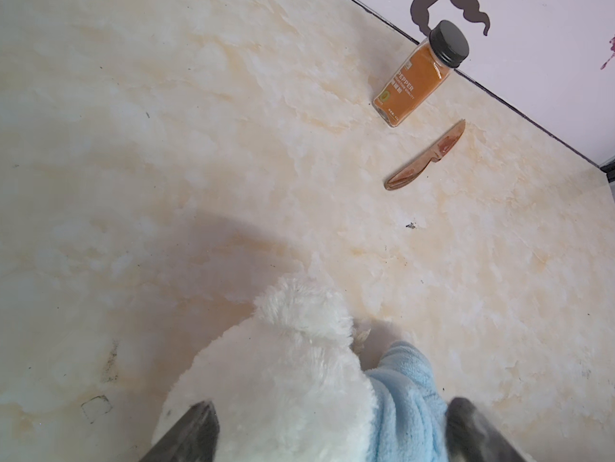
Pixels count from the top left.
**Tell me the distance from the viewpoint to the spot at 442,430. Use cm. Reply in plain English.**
The picture puts the spot at 442,430 at a depth of 16.3 cm.

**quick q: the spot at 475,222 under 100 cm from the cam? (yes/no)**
Yes.

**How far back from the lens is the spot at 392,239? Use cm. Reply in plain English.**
The distance from the camera to the spot at 392,239 is 33.5 cm.

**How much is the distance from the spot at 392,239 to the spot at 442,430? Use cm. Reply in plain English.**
Measured in 3D, the distance from the spot at 392,239 to the spot at 442,430 is 19.6 cm.

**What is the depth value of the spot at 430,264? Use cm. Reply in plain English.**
Along the camera's viewing axis, the spot at 430,264 is 34.7 cm out.

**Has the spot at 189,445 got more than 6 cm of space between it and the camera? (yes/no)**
Yes.

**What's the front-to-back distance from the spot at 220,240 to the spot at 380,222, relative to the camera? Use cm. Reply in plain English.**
The offset in depth of the spot at 380,222 relative to the spot at 220,240 is 7.9 cm.

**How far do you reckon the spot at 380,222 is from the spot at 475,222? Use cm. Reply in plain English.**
A straight line from the spot at 380,222 to the spot at 475,222 would be 16.0 cm long.

